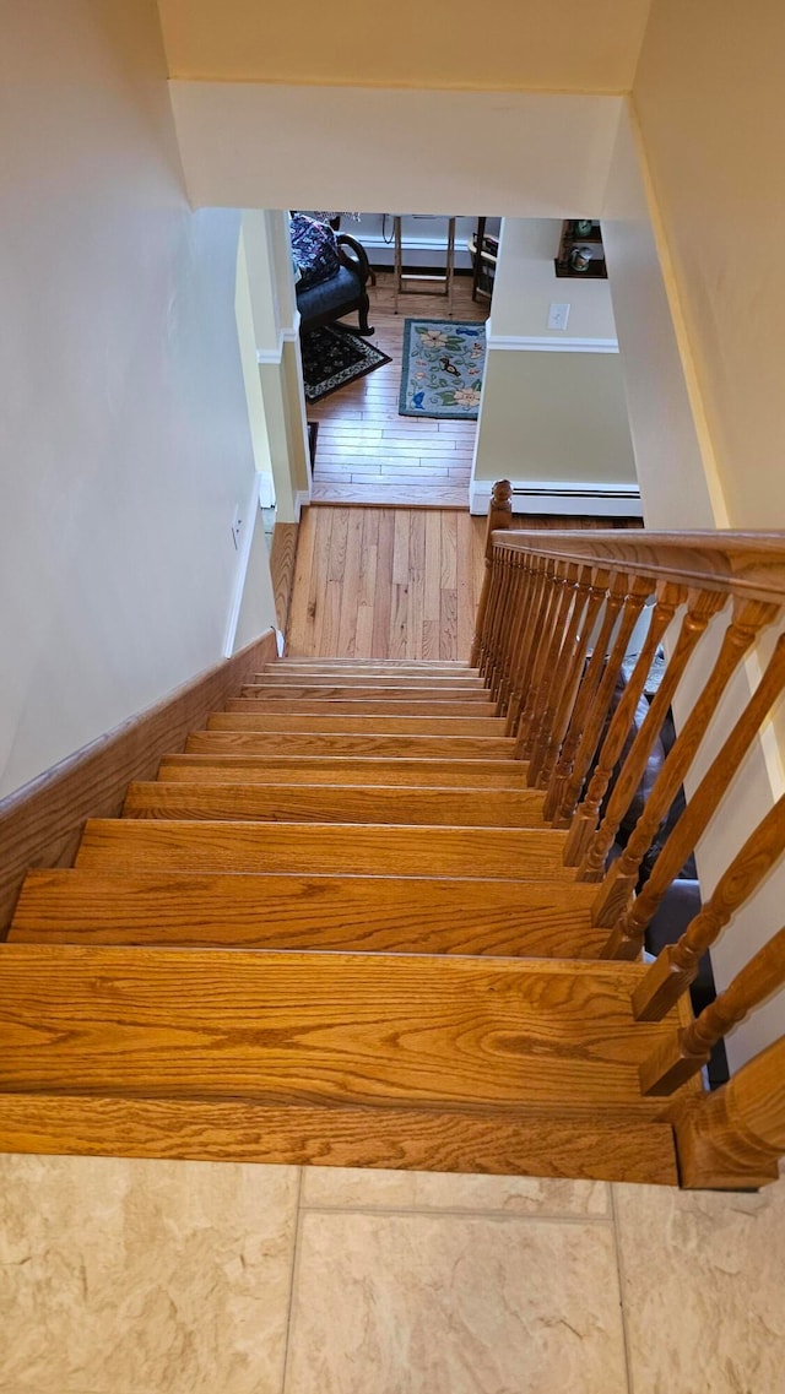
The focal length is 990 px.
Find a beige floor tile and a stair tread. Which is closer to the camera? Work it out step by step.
Beige floor tile: pixel (450, 1192), depth ≈ 104.4 cm
Stair tread: pixel (306, 912), depth ≈ 140.8 cm
Comparison: 104.4 < 140.8
Closer: beige floor tile
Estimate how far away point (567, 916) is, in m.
1.39
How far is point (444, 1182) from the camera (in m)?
1.05
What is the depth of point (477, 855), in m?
1.61
